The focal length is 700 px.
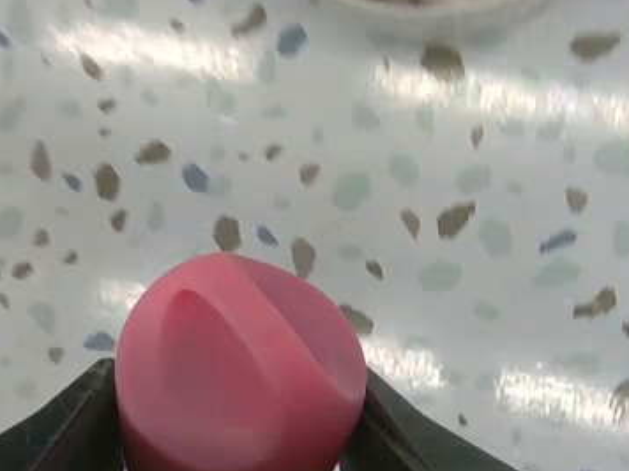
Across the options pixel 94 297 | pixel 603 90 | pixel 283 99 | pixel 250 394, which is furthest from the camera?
pixel 94 297

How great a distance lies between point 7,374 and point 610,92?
34.5cm

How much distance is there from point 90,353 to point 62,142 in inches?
4.63

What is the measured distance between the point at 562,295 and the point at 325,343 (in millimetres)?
243

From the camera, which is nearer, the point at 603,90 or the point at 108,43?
the point at 603,90

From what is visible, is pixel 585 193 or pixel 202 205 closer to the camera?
pixel 585 193

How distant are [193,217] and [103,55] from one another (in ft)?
0.313

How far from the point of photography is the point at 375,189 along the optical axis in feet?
1.113

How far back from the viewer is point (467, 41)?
325 mm

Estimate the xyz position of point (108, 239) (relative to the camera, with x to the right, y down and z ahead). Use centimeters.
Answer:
(-11.1, 0.2, 36.6)

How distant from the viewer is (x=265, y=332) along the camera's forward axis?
106 millimetres

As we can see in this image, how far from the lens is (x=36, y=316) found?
38.0 centimetres

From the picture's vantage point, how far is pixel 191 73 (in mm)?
348

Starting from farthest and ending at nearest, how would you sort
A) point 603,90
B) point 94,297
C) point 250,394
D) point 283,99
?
point 94,297 → point 283,99 → point 603,90 → point 250,394

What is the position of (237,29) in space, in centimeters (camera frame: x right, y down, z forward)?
(-3.8, -10.0, 34.2)

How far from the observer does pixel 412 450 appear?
9.3cm

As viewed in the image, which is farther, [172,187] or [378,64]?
[172,187]

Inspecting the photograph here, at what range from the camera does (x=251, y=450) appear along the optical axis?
0.102 meters

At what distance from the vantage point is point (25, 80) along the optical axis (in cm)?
36.4

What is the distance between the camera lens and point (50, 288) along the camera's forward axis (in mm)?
376

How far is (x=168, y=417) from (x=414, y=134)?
251mm

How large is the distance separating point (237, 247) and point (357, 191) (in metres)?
0.067

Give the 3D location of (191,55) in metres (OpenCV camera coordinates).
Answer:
(-0.061, -0.089, 0.347)
